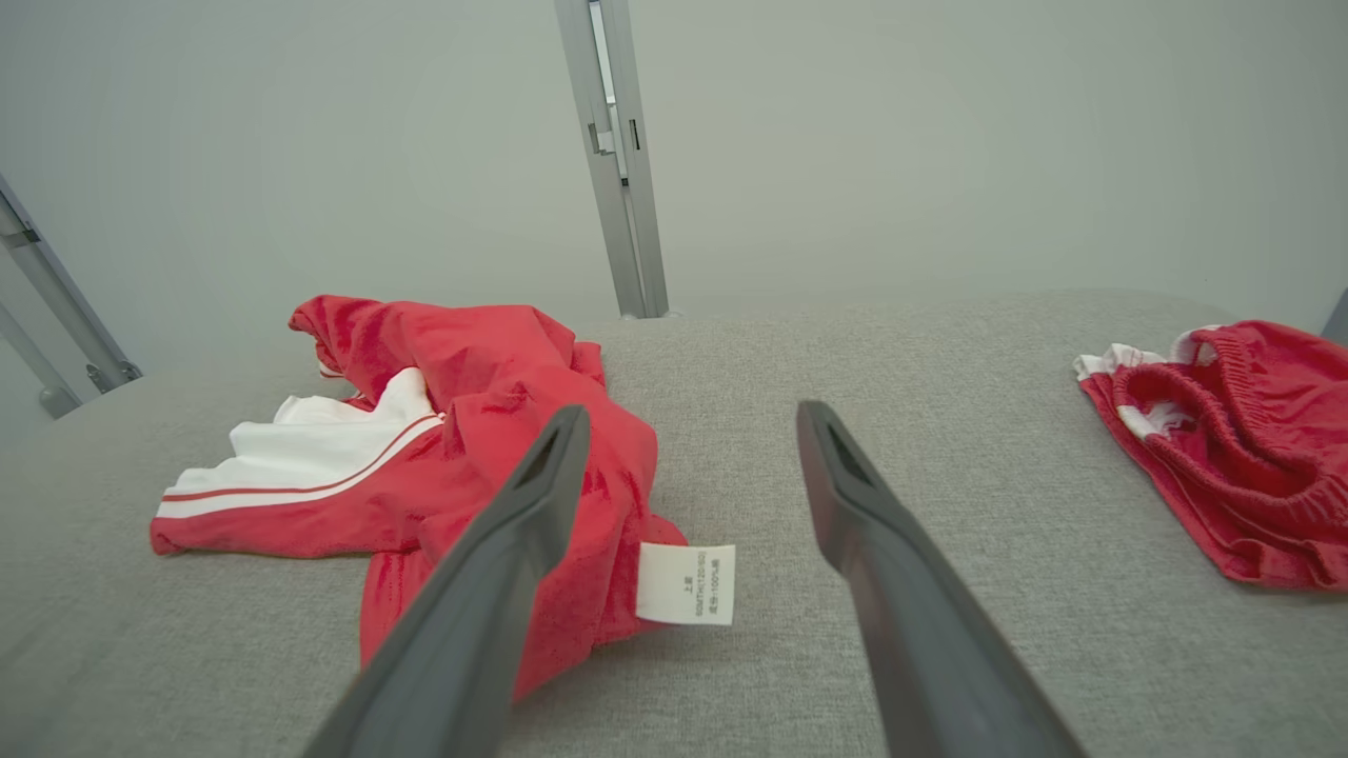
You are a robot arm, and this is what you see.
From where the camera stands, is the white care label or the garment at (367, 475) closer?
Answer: The white care label
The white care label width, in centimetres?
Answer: 3.1 cm
